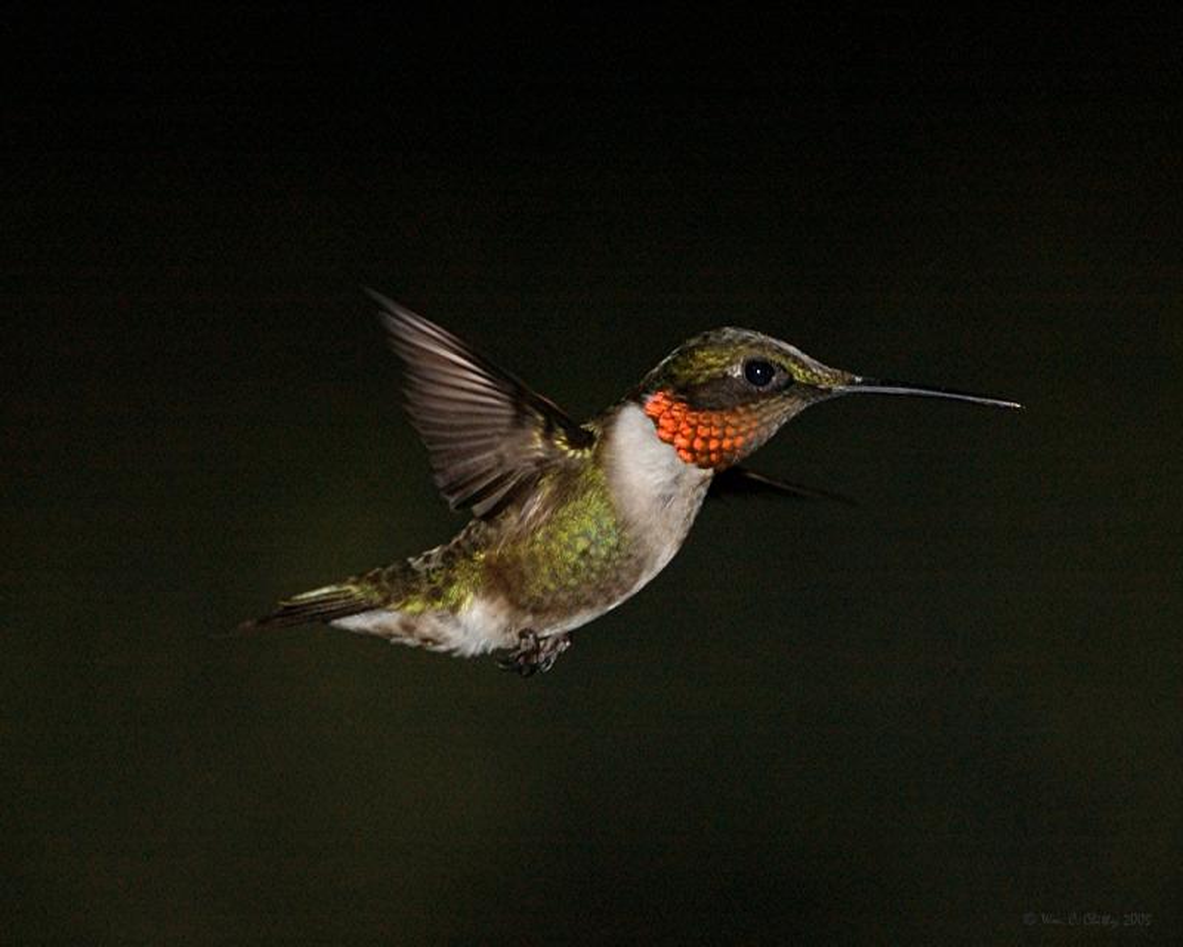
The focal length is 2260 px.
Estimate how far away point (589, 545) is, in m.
0.251
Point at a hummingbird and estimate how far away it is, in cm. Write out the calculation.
Location: (567, 487)
Edge pixels: (247, 623), (1016, 404)
Size in pixels = sqrt((1016 - 247)^2 + (623 - 404)^2) = 800 px
Real size: about 8.9 cm
Distance = focal length * real size / size in pixels = 2260 * 8.9 / 800 = 25.1 cm
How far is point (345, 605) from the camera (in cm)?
26.5
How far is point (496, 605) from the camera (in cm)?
26.1
